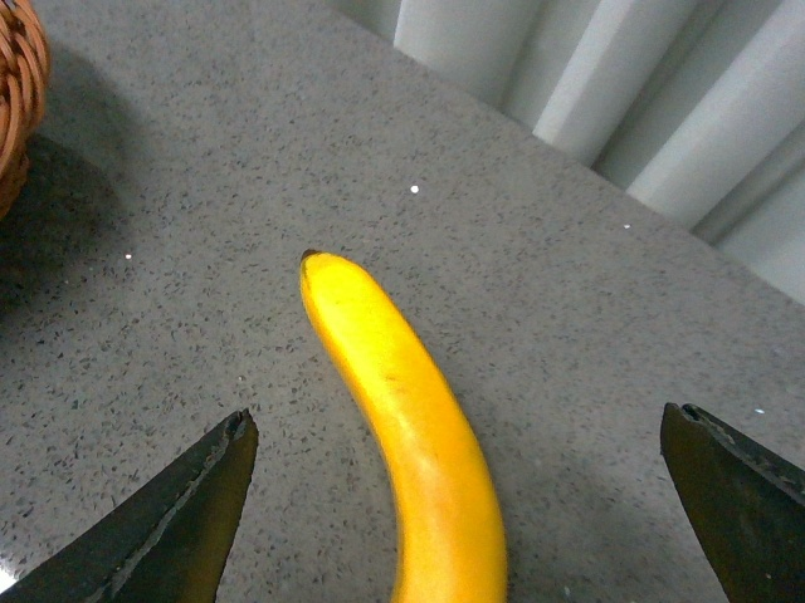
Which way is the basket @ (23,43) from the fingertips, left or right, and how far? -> left 0.167 m
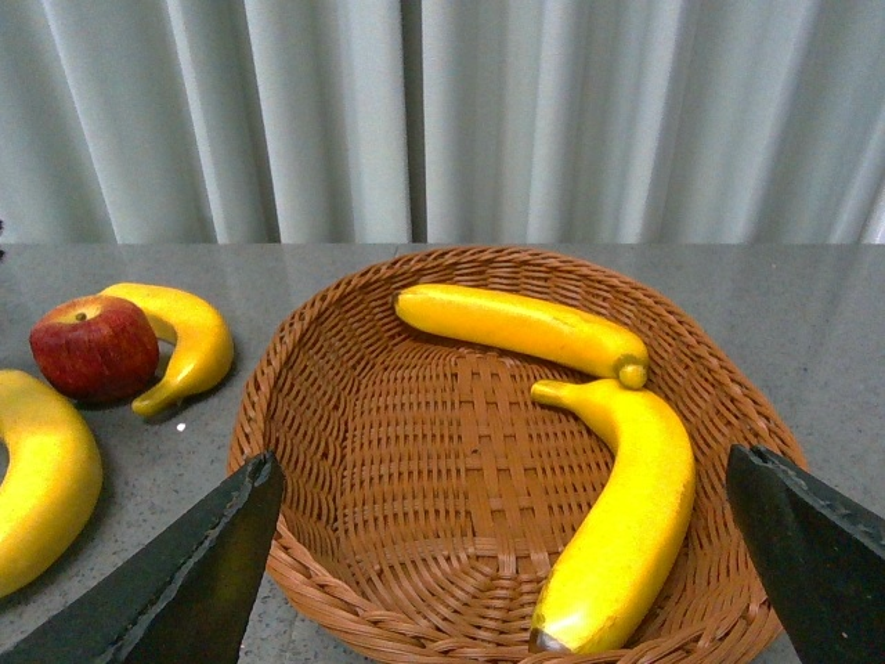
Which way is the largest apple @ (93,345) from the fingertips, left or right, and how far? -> left 0.227 m
